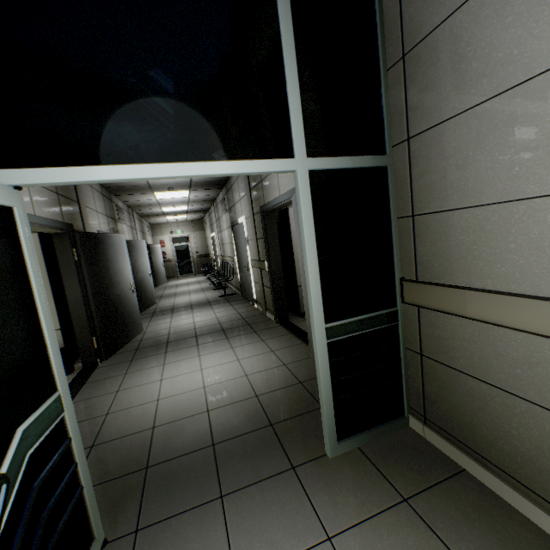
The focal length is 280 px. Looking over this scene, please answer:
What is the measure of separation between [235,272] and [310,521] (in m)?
7.52

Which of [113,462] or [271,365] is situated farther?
[271,365]

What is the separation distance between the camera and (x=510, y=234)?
1.31 m

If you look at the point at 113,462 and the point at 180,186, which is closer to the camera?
the point at 113,462

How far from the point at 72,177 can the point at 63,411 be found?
3.85 ft

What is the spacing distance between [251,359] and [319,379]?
2005mm

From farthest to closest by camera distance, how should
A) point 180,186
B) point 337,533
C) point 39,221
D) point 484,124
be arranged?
point 180,186
point 39,221
point 337,533
point 484,124

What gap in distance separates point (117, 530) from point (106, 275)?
12.8 ft

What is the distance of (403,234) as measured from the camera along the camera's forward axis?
1.94m

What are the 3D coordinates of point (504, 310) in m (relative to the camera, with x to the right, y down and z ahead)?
(1.12, 0.17, 1.34)

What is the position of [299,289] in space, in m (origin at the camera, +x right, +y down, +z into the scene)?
(0.47, 0.27, 5.25)

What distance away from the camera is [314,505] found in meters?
1.63

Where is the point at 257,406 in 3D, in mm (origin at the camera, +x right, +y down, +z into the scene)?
(-172, 1281, 2688)

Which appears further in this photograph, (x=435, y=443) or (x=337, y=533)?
(x=435, y=443)

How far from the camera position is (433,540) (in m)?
1.38

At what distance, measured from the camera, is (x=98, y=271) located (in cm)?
446

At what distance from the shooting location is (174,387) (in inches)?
129

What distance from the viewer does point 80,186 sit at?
4.79 m

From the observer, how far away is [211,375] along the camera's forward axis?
3.44m

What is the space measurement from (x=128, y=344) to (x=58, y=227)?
2.42m

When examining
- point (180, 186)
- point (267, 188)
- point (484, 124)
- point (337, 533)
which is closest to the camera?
point (484, 124)

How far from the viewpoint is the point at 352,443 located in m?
2.01

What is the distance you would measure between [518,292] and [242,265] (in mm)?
6421
